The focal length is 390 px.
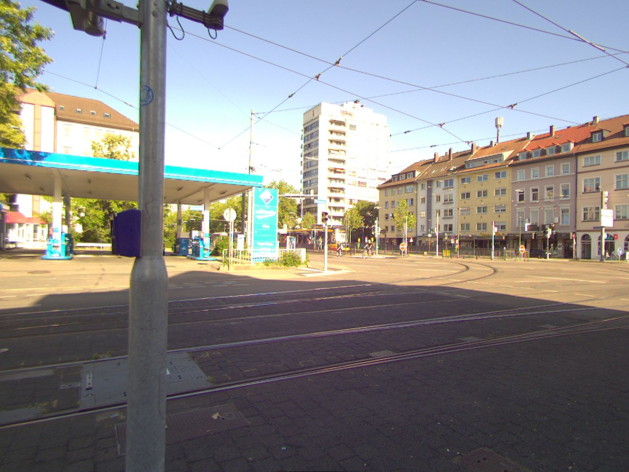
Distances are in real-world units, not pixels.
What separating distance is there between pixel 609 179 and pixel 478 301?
55.7m

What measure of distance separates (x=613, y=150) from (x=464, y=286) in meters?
53.8

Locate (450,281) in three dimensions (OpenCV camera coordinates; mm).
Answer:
(4636, 1488, 13161)

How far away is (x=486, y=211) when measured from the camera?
6674 centimetres

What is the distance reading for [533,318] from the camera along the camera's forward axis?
694cm

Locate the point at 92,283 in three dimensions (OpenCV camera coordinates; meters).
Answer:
(-7.27, 1.50, 12.75)

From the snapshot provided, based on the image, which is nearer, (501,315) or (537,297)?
(501,315)

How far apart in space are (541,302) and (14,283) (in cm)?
1500

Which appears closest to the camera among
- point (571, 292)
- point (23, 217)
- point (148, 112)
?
point (148, 112)

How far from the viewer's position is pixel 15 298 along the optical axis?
8.94 meters

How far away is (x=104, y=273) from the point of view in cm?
1485

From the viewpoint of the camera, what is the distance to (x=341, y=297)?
906 cm

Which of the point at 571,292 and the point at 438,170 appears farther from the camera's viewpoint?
the point at 438,170

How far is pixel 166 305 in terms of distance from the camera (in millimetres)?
7825

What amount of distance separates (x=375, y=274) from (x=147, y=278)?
8.72 meters

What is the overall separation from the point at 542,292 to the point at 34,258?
2233 cm

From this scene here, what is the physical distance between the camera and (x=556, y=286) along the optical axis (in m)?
12.2

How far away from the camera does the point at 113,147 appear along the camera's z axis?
57.4 m

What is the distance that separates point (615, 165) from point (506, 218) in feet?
53.9

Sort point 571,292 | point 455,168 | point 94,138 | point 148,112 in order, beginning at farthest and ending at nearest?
point 455,168 → point 94,138 → point 571,292 → point 148,112

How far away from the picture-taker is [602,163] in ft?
169

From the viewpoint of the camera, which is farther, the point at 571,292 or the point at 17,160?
the point at 17,160

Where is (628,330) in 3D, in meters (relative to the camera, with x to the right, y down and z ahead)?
(5.03, 1.45, 6.14)
